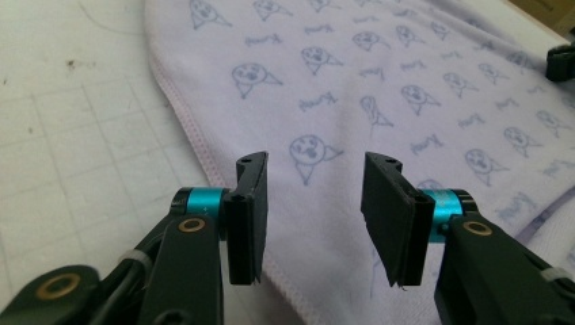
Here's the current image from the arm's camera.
more distant of point (167, 241) / the cloth at (380, 81): The cloth at (380, 81).
point (417, 298) observed depth: 4.0 inches.
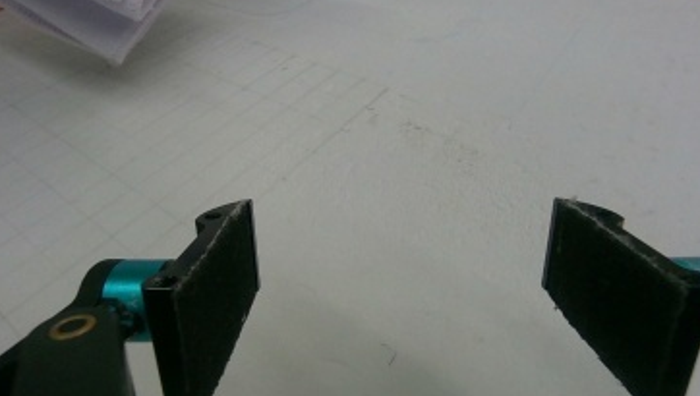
more distant of point (267, 354) / the towel at (93, 12): The towel at (93, 12).
point (66, 132) observed depth: 9.8 inches.
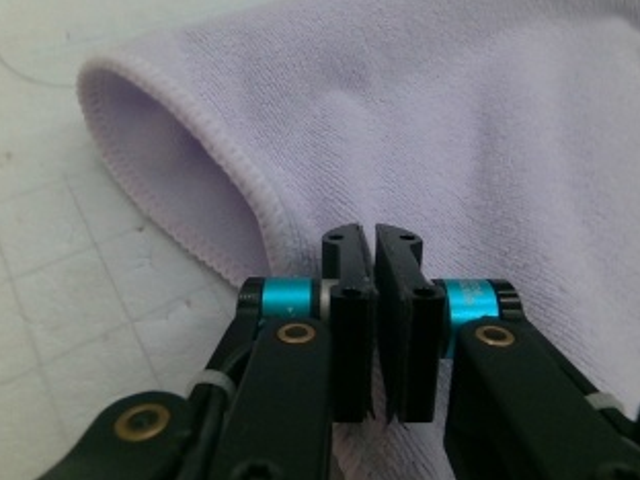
more distant of point (616, 460) / point (113, 200): Point (113, 200).
point (273, 331) observed depth: 2.8 inches.
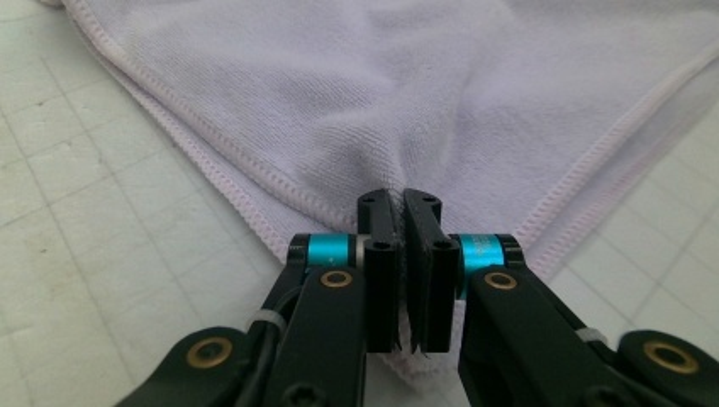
more distant of point (245, 73) / point (331, 160): Point (245, 73).
the towel at (407, 109) observed depth: 4.7 inches.
